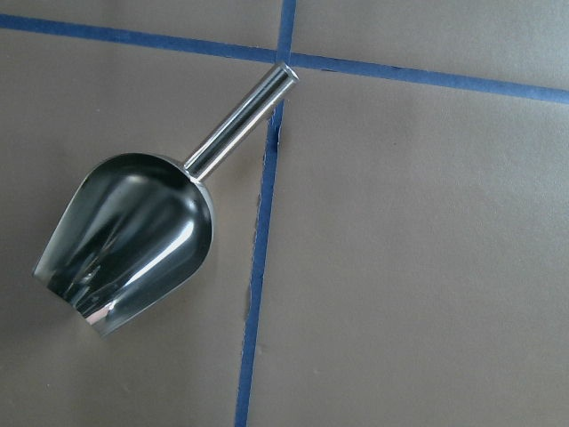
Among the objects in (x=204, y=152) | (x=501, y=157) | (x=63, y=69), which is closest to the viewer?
(x=204, y=152)

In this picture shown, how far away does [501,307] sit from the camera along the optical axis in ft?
1.105

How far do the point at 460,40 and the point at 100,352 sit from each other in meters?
0.372

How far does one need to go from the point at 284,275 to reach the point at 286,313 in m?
0.031

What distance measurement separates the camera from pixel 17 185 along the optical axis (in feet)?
1.021

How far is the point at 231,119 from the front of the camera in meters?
0.267

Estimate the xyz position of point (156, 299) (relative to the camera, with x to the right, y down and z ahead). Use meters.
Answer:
(-0.094, 0.064, 0.300)

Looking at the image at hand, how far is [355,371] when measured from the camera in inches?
13.19

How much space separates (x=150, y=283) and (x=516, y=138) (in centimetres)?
30.4

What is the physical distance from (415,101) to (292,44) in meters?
0.104

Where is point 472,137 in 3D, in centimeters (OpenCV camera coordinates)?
(14.7, -5.9, 32.4)

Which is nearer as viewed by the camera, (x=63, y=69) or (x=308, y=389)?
(x=63, y=69)

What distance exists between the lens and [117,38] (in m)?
0.306

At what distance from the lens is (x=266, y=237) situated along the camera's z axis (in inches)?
12.73

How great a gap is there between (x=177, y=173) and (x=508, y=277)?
0.273m

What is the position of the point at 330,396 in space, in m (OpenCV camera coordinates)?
(0.036, 0.150, 0.336)

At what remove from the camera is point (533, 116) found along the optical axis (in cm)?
32.5

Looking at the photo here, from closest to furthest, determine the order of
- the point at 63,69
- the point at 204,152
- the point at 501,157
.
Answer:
the point at 204,152, the point at 63,69, the point at 501,157

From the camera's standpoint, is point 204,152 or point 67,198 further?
point 67,198

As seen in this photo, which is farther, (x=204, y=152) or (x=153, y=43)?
(x=153, y=43)

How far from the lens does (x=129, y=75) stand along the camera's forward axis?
308mm

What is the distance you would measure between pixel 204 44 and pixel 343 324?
0.796ft

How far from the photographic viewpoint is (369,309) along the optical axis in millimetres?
332
